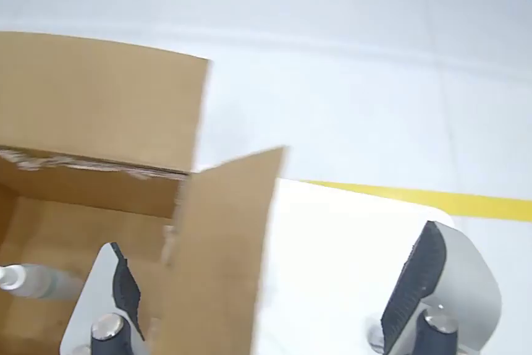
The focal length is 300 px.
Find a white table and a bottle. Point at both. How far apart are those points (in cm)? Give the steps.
White table: at (327, 269), depth ≈ 43.7 cm
Bottle: at (26, 282), depth ≈ 29.5 cm
Difference across the image ≈ 32.6 cm
Depth difference = 43.7 - 29.5 = 14.2 cm
Distance = √(difference across the image² + depth difference²) = √(32.6² + 14.2²) = 35.6 cm
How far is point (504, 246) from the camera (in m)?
1.105
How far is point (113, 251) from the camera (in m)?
0.107
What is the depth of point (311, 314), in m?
0.416
